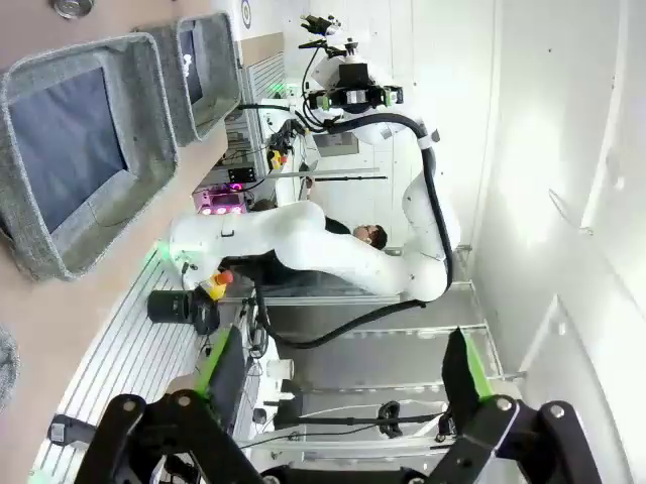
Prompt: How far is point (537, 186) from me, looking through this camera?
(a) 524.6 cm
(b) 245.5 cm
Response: (b) 245.5 cm

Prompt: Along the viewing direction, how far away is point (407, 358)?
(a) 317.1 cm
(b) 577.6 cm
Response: (a) 317.1 cm

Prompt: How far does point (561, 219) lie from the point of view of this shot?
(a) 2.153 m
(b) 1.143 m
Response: (a) 2.153 m

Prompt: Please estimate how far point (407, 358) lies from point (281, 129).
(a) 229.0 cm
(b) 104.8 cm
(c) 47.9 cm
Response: (a) 229.0 cm

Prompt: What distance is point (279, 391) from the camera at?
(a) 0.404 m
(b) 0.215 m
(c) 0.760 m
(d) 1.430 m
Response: (d) 1.430 m

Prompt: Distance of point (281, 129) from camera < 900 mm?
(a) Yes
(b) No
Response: (b) No

